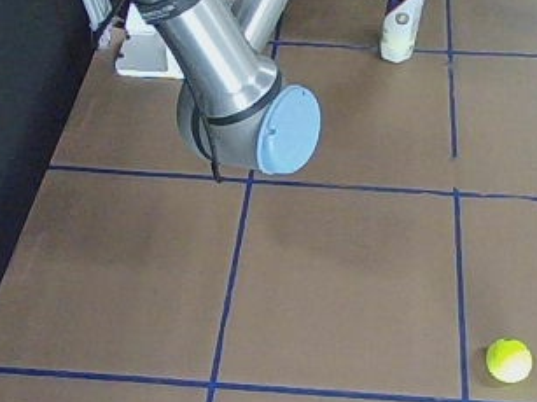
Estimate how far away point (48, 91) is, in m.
1.45
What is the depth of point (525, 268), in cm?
114.6
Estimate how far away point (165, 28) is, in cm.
72.5
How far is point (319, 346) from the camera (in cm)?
105.9
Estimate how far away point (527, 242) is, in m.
1.18
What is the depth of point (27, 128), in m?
1.36
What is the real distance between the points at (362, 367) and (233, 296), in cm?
25.4
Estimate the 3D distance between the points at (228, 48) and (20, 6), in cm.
75.2
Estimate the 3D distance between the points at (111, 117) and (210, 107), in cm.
63.1
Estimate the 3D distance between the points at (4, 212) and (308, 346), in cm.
70.3
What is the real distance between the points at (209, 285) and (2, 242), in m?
0.48
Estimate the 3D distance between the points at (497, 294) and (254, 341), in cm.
42.2
